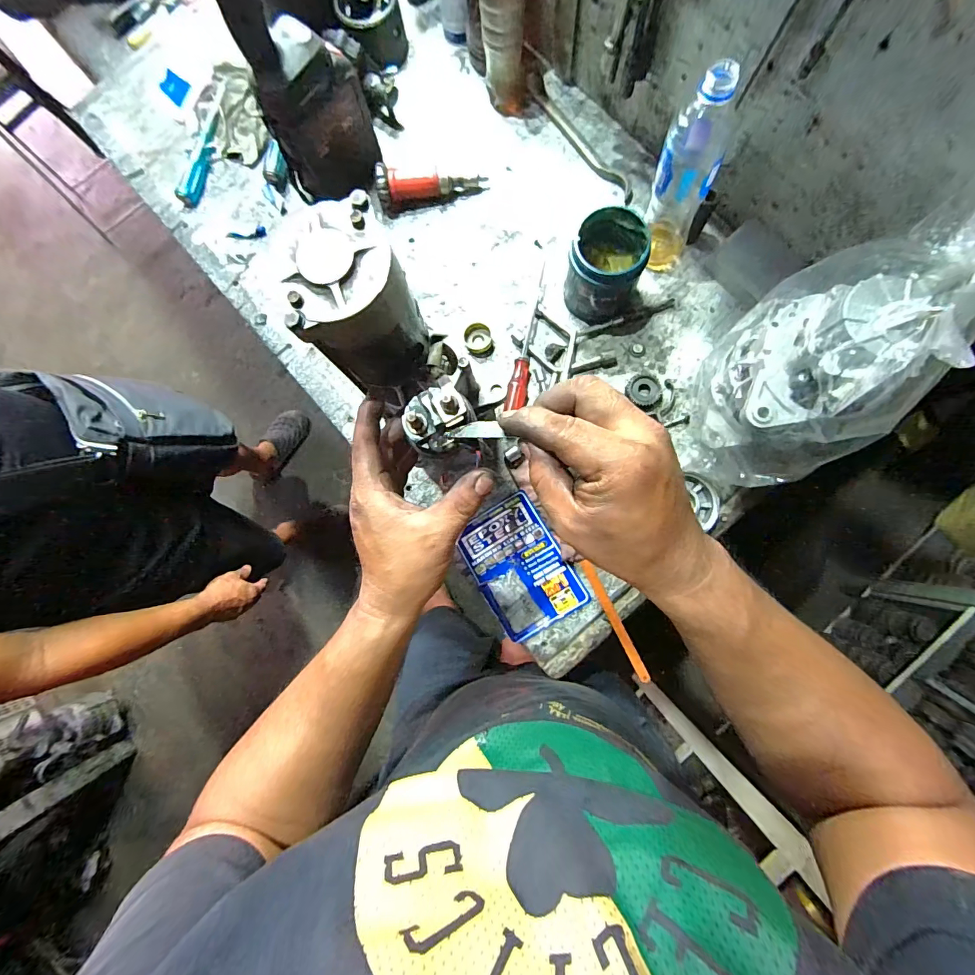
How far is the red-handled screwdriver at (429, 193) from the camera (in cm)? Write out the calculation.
Edge pixels: (374, 177), (487, 189)
True span parallel to the image plane ≈ 15.7 cm
Span in pixels = √((487 - 374)² + (189 - 177)²) = 114 px
Focal length ≈ 430 px
Distance from the camera = focal length × true span / span in pixels = 430 × 15.7 / 114 = 59.2 cm
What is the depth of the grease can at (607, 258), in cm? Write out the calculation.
Edge pixels: (627, 208), (584, 322)
True span parallel to the image plane ≈ 15.0 cm
Span in pixels = √((627 - 584)² + (322 - 208)²) = 122 px
Distance from the camera = focal length × true span / span in pixels = 430 × 15.0 / 122 = 52.9 cm
